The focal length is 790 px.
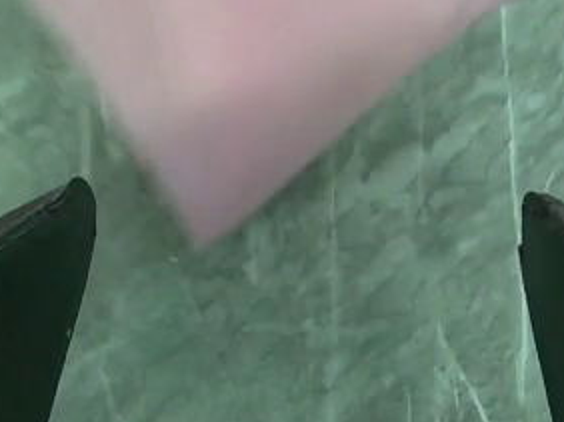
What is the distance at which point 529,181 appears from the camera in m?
0.300

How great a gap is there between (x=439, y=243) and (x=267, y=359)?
7.5 cm

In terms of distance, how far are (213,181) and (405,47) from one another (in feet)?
0.250

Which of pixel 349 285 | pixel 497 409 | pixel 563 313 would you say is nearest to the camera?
pixel 563 313

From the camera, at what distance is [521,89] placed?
0.297 metres

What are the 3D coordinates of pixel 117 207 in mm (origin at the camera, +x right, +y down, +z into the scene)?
(-51, -2, 249)

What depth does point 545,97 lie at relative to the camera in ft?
0.988

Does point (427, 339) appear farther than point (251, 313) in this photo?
Yes

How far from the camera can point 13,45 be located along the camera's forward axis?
235 millimetres

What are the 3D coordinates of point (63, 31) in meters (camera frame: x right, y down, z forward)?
(-0.065, -0.054, 0.232)

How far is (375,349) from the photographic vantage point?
0.282 metres

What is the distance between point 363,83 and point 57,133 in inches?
3.82

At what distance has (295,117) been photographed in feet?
0.818

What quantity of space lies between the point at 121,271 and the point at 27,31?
7.9 centimetres

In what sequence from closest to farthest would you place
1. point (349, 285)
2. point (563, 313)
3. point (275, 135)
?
1. point (563, 313)
2. point (275, 135)
3. point (349, 285)

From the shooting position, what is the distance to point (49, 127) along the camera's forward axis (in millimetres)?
240

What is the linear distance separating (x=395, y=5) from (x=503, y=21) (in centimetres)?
6.9

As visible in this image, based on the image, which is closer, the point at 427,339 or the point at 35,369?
the point at 35,369

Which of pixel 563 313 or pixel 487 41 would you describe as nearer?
pixel 563 313

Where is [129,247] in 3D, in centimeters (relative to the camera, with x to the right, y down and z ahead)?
(-4.7, 1.1, 25.1)

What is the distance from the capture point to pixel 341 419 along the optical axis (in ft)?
0.915

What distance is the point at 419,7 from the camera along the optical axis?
0.246 meters
